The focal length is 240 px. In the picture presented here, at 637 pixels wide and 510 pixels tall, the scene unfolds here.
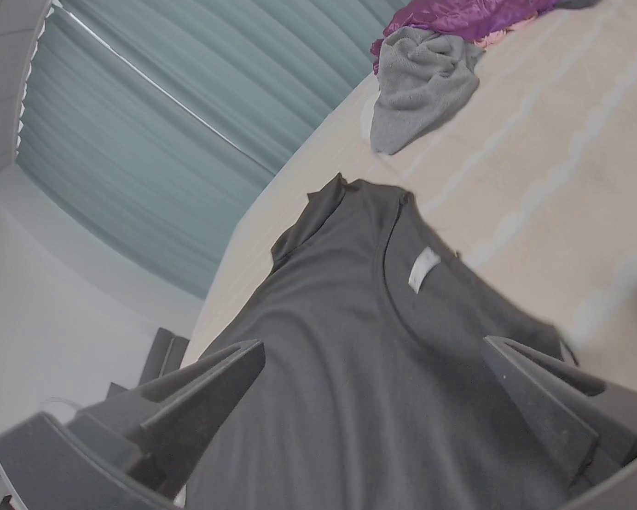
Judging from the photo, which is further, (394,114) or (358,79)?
(358,79)

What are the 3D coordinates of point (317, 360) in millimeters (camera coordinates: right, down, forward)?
(-3, 101, 223)

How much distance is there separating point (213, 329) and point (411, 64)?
731 millimetres

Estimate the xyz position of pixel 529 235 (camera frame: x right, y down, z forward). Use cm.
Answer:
(12.8, -0.9, 11.0)

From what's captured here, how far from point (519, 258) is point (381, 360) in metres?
0.117

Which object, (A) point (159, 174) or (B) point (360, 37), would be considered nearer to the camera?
(B) point (360, 37)

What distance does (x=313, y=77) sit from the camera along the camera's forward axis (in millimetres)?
1240

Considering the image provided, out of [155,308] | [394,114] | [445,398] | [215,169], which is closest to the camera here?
[445,398]

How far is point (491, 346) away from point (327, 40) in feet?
5.399

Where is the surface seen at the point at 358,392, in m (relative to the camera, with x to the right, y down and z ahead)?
(0.026, 0.103, 0.166)

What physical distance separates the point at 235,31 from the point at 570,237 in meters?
1.729

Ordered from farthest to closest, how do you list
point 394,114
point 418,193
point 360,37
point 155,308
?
point 155,308, point 360,37, point 394,114, point 418,193

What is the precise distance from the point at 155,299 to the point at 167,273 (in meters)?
0.278

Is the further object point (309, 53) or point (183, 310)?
point (183, 310)

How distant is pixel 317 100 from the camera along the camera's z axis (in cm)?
133.6

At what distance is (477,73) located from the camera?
0.743ft

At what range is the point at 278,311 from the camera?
1.112 feet

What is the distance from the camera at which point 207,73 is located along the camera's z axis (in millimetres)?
1197

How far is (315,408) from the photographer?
19.4 cm

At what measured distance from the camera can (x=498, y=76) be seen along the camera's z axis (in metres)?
0.188

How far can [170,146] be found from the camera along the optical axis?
4.930 feet

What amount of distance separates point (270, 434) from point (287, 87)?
5.283 feet

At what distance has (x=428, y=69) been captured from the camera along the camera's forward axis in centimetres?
23.0
